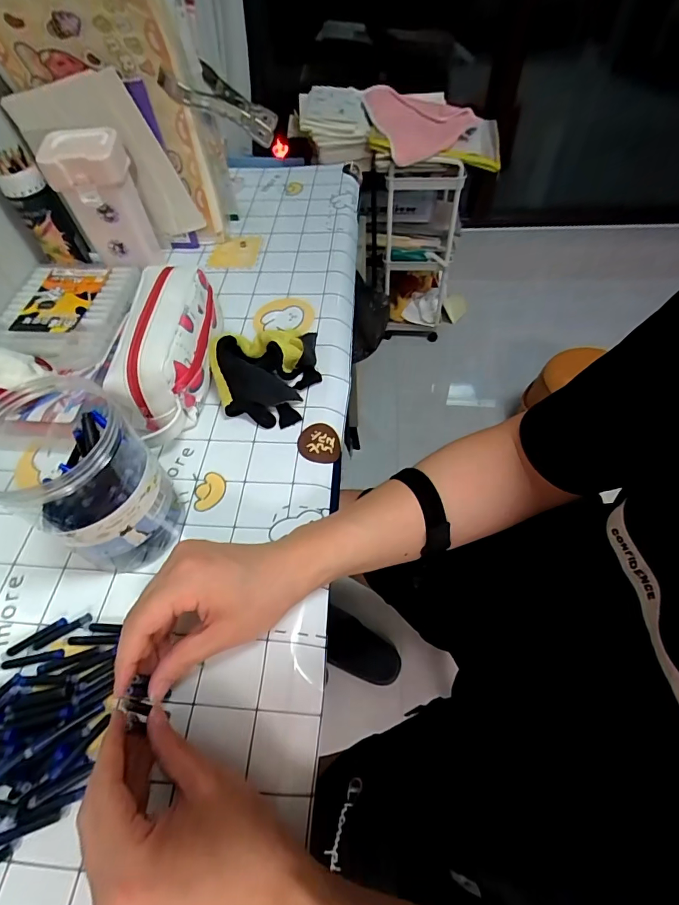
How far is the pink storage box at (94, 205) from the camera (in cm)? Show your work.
Edges: (68, 130), (137, 268)
True size ≈ 19.2 cm
Apparent size = √((137 - 68)² + (268 - 130)²) = 154 px
Focal length ≈ 430 px
Depth = focal length · true size / apparent size = 430 · 19.2 / 154 = 53.6 cm
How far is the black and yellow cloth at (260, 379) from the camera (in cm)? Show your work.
Edges: (213, 376), (321, 376)
True size ≈ 12.2 cm
Apparent size = 321 - 213 = 108 px
Depth = focal length · true size / apparent size = 430 · 12.2 / 108 = 48.6 cm
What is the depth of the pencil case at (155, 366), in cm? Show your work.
Edges: (203, 272), (143, 437)
True size ≈ 19.1 cm
Apparent size = √((203 - 143)² + (437 - 272)²) = 176 px
Depth = focal length · true size / apparent size = 430 · 19.1 / 176 = 46.7 cm
